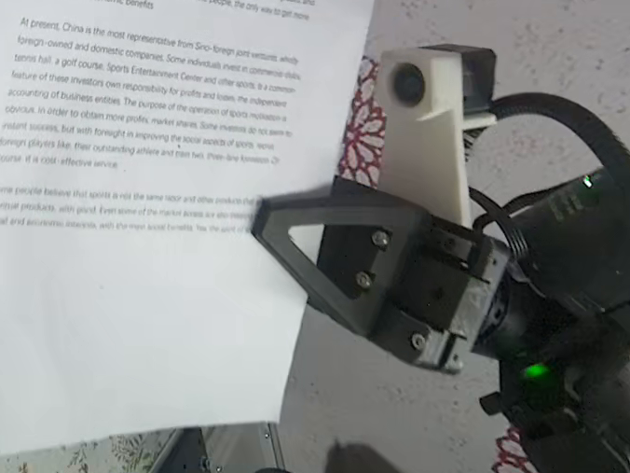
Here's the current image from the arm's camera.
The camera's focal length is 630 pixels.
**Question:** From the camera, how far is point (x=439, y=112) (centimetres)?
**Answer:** Around 35.5 centimeters

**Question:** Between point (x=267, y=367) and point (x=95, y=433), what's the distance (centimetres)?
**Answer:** Around 9.8 centimeters

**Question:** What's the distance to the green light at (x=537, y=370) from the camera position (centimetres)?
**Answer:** Around 43.2 centimeters

